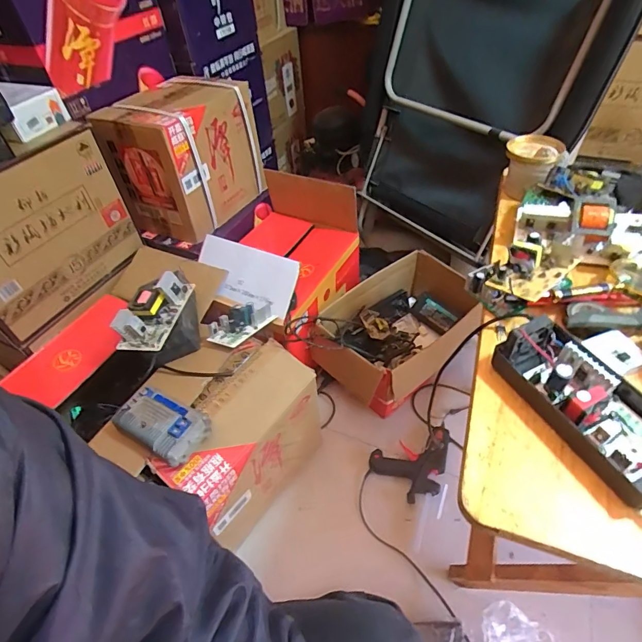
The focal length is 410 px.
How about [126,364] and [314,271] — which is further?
[314,271]

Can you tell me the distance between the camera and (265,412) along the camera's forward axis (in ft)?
2.367

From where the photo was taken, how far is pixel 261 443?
71.3 centimetres

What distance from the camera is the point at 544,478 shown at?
0.367 meters

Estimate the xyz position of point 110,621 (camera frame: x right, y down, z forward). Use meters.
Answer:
(-0.106, 0.151, 0.206)

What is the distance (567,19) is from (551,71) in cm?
9.5

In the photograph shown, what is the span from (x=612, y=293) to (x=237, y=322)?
622 millimetres

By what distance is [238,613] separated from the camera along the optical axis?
285 millimetres

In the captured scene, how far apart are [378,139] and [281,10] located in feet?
1.968

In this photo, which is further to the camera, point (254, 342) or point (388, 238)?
point (388, 238)

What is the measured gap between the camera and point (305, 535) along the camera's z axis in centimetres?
86.9

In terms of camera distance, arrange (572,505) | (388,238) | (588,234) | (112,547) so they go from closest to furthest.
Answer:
(112,547) → (572,505) → (588,234) → (388,238)

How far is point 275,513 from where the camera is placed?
2.960 ft

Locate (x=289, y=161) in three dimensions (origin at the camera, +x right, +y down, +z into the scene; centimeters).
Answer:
(-12.7, -64.1, 164.7)

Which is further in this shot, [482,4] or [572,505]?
[482,4]

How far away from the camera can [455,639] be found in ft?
2.128

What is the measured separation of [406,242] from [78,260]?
102.6 centimetres

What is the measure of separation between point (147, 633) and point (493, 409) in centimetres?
34.2

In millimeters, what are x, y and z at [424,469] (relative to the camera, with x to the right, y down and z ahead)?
(230, 328, 910)

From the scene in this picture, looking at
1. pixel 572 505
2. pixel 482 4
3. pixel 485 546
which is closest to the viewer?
pixel 572 505

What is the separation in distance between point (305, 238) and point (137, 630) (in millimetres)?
953

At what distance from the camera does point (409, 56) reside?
3.666ft

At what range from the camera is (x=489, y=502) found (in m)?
0.357
